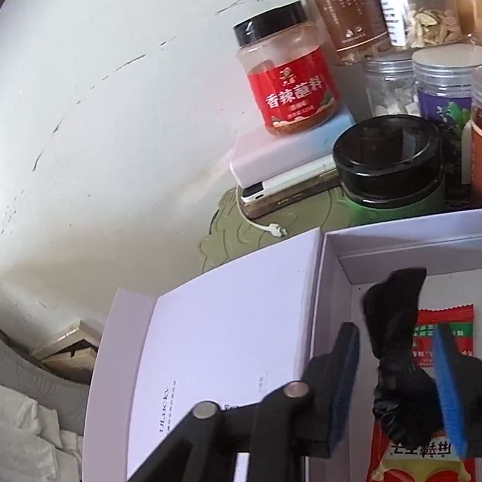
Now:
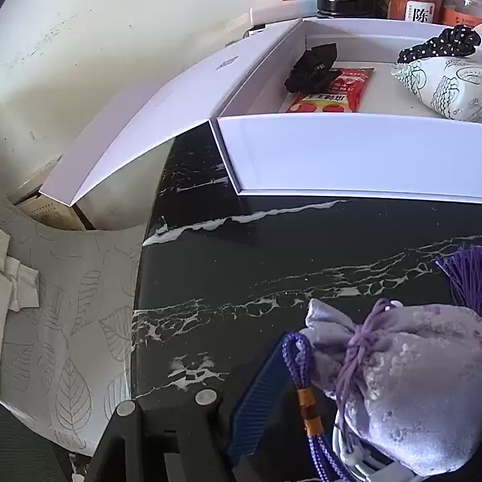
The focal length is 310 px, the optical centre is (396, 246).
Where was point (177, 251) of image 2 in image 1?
out of view
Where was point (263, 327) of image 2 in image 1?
out of view
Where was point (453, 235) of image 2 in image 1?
out of view
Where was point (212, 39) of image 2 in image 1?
[198, 194]
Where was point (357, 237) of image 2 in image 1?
out of view
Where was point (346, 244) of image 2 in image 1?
out of view
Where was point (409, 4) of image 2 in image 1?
out of view
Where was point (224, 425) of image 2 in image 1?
on the gripper
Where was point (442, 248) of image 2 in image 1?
out of view
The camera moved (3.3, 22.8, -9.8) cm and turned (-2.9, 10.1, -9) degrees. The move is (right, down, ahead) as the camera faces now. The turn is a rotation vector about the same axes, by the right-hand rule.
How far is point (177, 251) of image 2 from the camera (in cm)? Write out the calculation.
Match in image 1: out of view, so can't triangulate
Depth by eye ~ 15.8 cm
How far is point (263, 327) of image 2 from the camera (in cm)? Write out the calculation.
Match in image 1: out of view, so can't triangulate
Depth by eye ~ 14.0 cm
